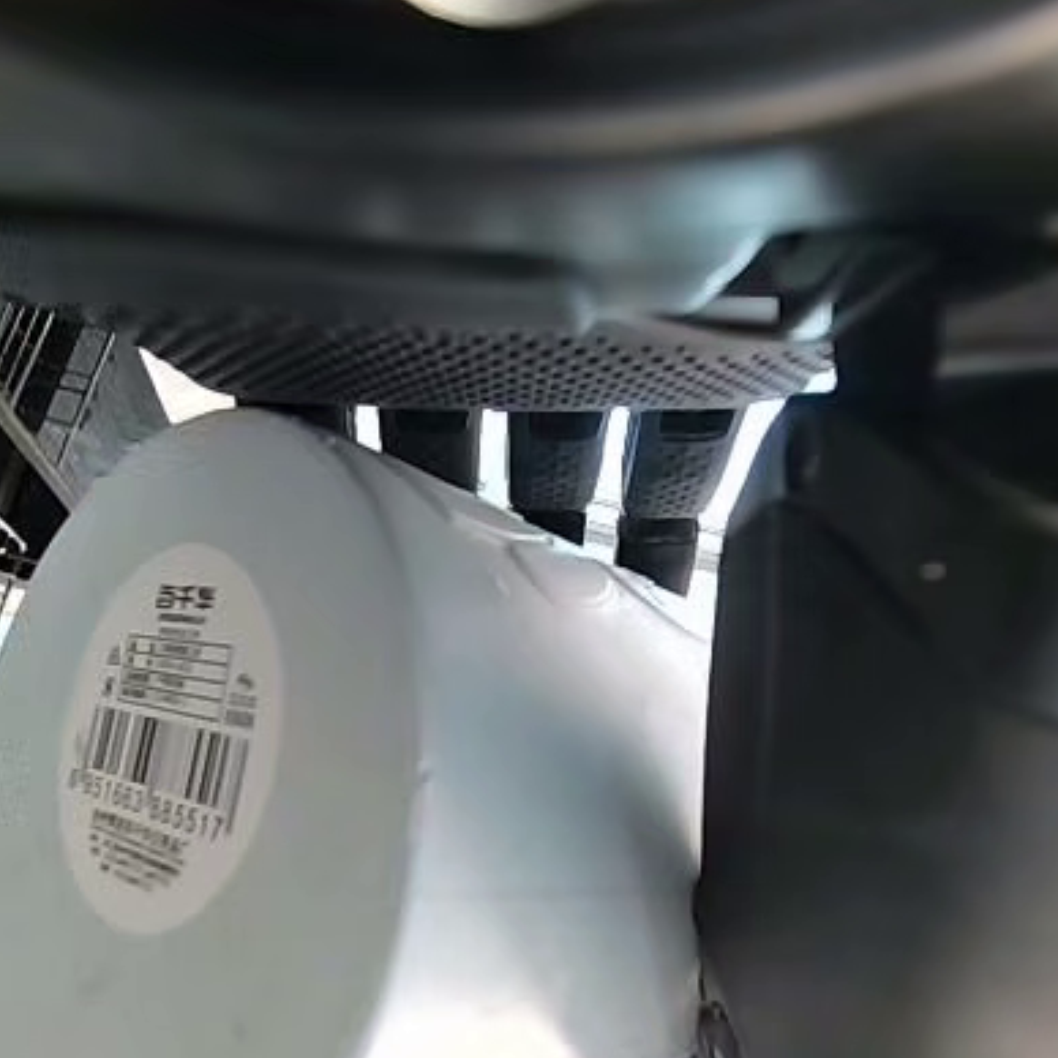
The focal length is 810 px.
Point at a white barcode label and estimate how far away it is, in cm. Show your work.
Location: (173, 718)
Endpoints: (151, 932), (191, 547)
Span in the image = sqrt((191 - 151)^2 + (932 - 547)^2) = 387 px
True span ≈ 3.2 cm
Distance from the camera = focal length * true span / span in the image = 810 * 3.2 / 387 = 6.7 cm
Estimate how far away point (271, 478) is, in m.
0.067
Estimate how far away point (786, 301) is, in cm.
5.7
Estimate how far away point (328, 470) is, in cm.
6.3
